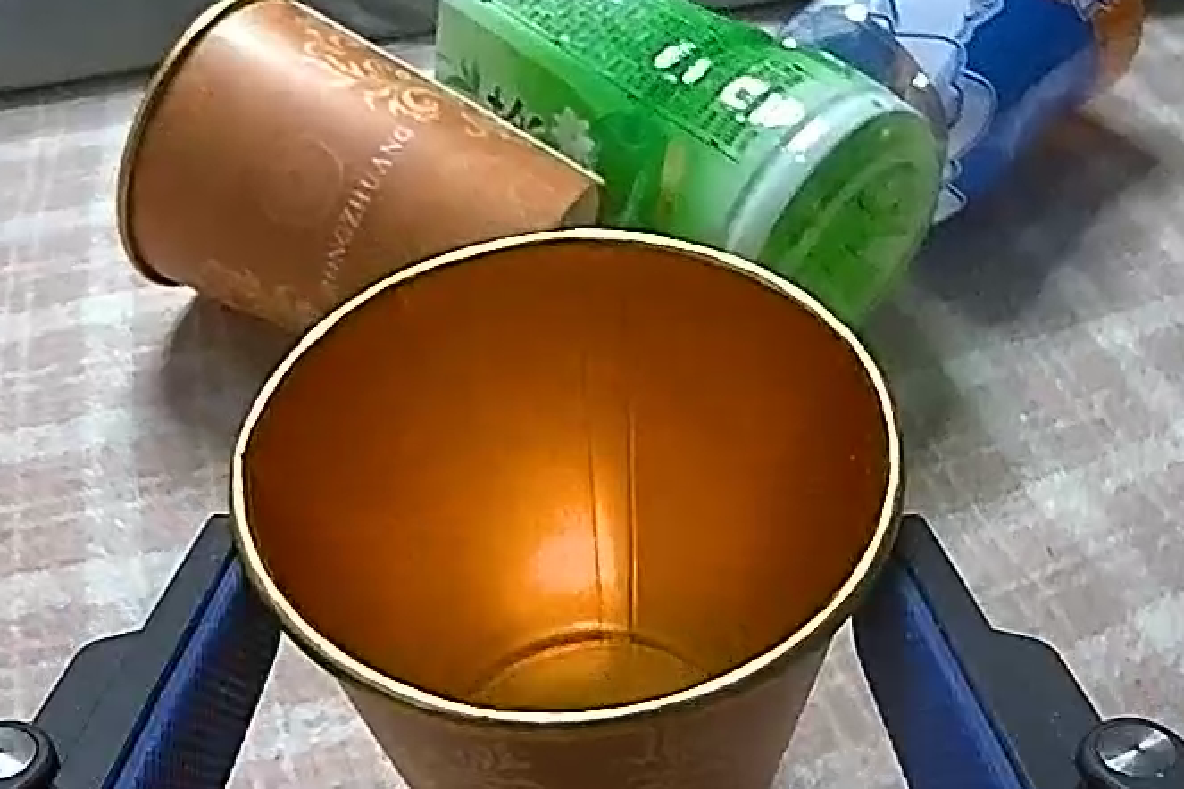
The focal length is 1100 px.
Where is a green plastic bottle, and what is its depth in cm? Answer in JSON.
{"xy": [752, 147], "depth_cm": 20.5}
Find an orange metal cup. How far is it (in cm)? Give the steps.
Pixel: (297, 163)
Edges: (271, 322), (416, 71)
Size in pixels = √((416 - 271)² + (322 - 71)²) = 290 px
Actual size ≈ 5.7 cm
Depth = focal length × actual size / size in pixels = 1100 × 5.7 / 290 = 21.6 cm
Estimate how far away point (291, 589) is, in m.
0.111
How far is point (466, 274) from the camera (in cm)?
13.7
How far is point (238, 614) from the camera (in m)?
0.103
